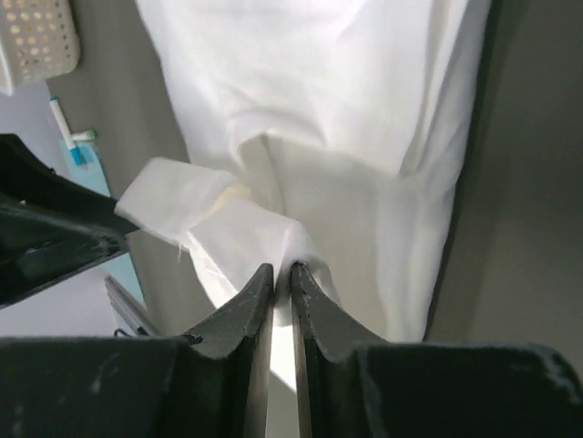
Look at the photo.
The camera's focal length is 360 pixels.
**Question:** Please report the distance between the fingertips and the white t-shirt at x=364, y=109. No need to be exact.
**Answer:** roughly 8 cm

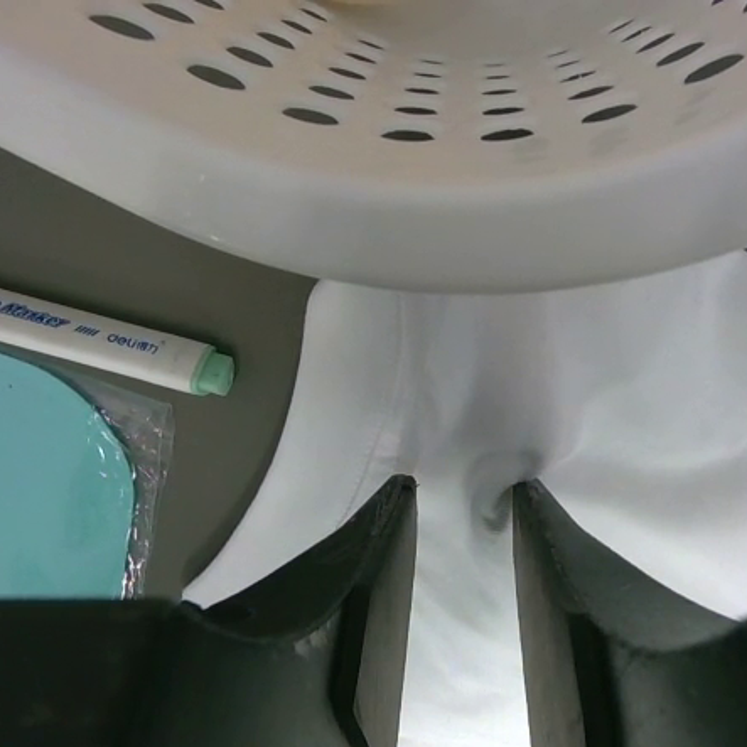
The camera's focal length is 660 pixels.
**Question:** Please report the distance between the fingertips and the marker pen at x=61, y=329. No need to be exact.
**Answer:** roughly 10 cm

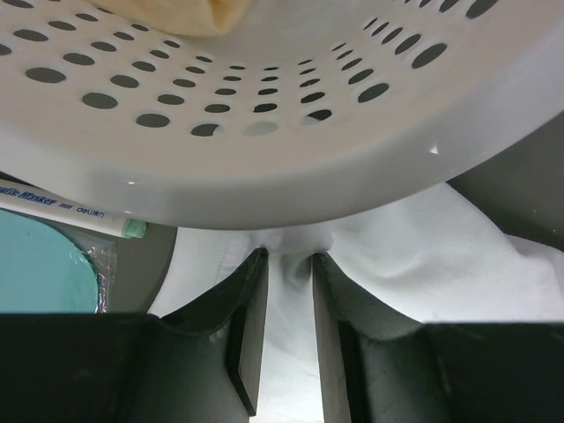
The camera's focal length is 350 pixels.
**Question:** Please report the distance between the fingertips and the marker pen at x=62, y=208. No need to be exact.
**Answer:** roughly 11 cm

